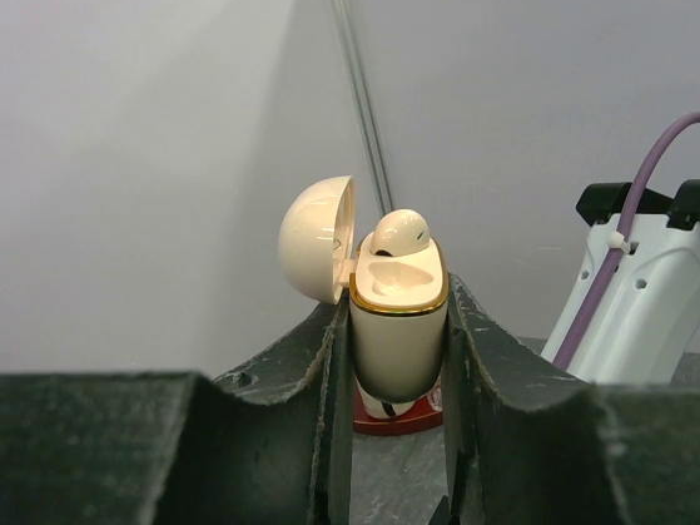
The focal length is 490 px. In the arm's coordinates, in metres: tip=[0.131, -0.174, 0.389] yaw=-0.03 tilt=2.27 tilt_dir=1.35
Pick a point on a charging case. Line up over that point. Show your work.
Charging case: at (398, 293)
Where the gripper would land: (402, 287)
Offset right in the image ~ 0.001 m
Offset up in the image ~ -0.025 m
Image right, in the arm's axes = (cos(yaw), sin(yaw)) = (cos(-0.03), sin(-0.03)) = (1.000, -0.030)
Image up, in the arm's axes = (-sin(yaw), cos(yaw)) = (0.030, 1.000)
Move = offset right * image right + offset up * image up = 0.001 * (1.000, -0.030) + (-0.025) * (0.030, 1.000) = (0.000, -0.025) m
Target = tip + move = (0.131, -0.174) + (0.000, -0.025) = (0.131, -0.199) m
Distance to move = sqrt(0.000**2 + (-0.025)**2) = 0.025 m
Lined up before moving (within 0.02 m)? 0.025 >= 0.02, so no
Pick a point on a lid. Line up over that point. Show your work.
Lid: at (316, 237)
Where the gripper would land: (402, 287)
Offset right in the image ~ -0.018 m
Offset up in the image ~ -0.017 m, after correcting for the viewing angle (in raw pixels, the point is above the landing spot)
Image right, in the arm's axes = (cos(yaw), sin(yaw)) = (cos(-0.03), sin(-0.03)) = (1.000, -0.030)
Image up, in the arm's axes = (-sin(yaw), cos(yaw)) = (0.030, 1.000)
Move = offset right * image right + offset up * image up = -0.018 * (1.000, -0.030) + (-0.017) * (0.030, 1.000) = (-0.019, -0.016) m
Target = tip + move = (0.131, -0.174) + (-0.019, -0.016) = (0.112, -0.190) m
Distance to move = sqrt((-0.019)**2 + (-0.016)**2) = 0.025 m
Lined up before moving (within 0.02 m)? 0.025 >= 0.02, so no
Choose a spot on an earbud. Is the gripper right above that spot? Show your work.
Earbud: at (402, 231)
Where the gripper would land: (402, 287)
Offset right in the image ~ 0.004 m
Offset up in the image ~ -0.008 m, after correcting for the viewing angle (in raw pixels, the point is above the landing spot)
Image right, in the arm's axes = (cos(yaw), sin(yaw)) = (cos(-0.03), sin(-0.03)) = (1.000, -0.030)
Image up, in the arm's axes = (-sin(yaw), cos(yaw)) = (0.030, 1.000)
Move = offset right * image right + offset up * image up = 0.004 * (1.000, -0.030) + (-0.008) * (0.030, 1.000) = (0.004, -0.008) m
Target = tip + move = (0.131, -0.174) + (0.004, -0.008) = (0.135, -0.182) m
Distance to move = sqrt(0.004**2 + (-0.008)**2) = 0.009 m
Lined up (within 0.02 m)? 0.009 < 0.02, so yes
